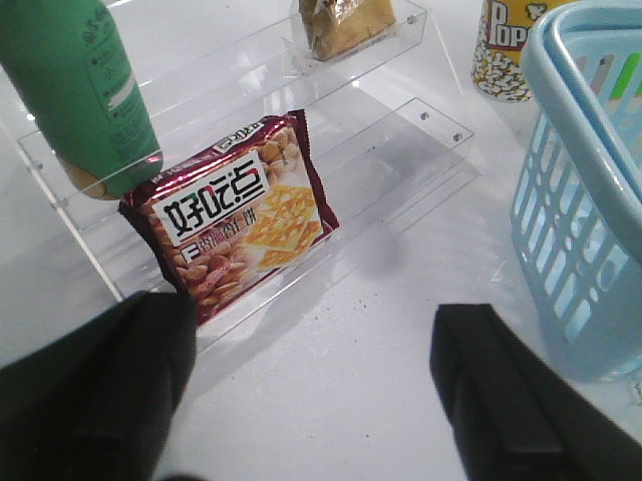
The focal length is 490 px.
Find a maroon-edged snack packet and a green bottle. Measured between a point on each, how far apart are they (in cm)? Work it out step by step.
Maroon-edged snack packet: at (228, 215), depth ≈ 34.5 cm
Green bottle: at (63, 57), depth ≈ 26.2 cm
Difference in the image plane ≈ 10.9 cm
Depth difference = 34.5 - 26.2 = 8.3 cm
Straight-line distance = √(difference in the image plane² + depth difference²) = √(10.9² + 8.3²) = 13.7 cm
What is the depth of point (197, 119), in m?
0.54
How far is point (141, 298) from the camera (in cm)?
10.5
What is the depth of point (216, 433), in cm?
34.3
